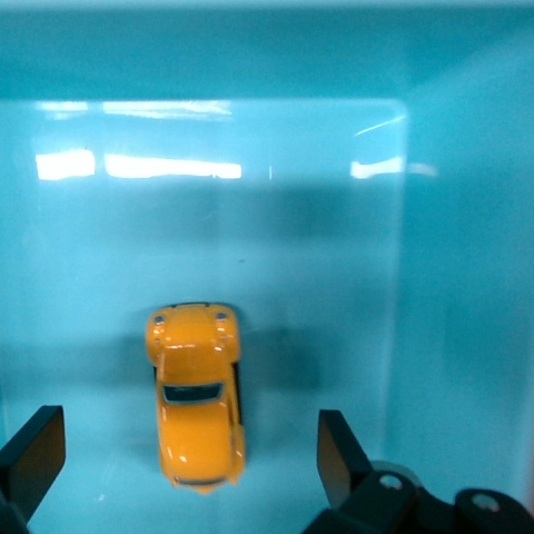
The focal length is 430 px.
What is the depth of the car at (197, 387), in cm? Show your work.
Physical size ~ 9.7 cm
Opposite edges: (189, 304), (208, 492)
Size in pixels = sqrt((208 - 189)**2 + (492 - 304)**2) = 189 px
Depth = focal length * physical size / size in pixels = 430 * 9.7 / 189 = 22.1 cm
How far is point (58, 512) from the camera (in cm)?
26.3
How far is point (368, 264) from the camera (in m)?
0.23
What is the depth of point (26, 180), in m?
0.23
